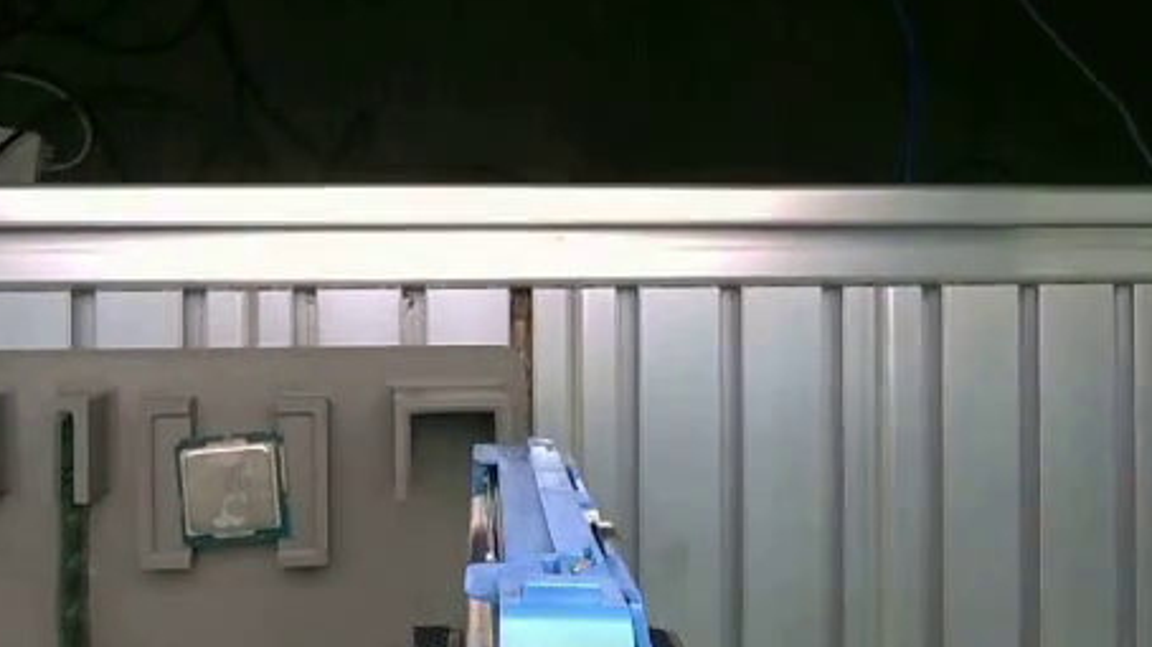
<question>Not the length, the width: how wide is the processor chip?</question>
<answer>3.7 cm</answer>
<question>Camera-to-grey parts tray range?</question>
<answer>Its depth is about 35.5 cm.</answer>
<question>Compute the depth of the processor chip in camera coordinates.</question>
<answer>About 34.6 cm from the camera.</answer>
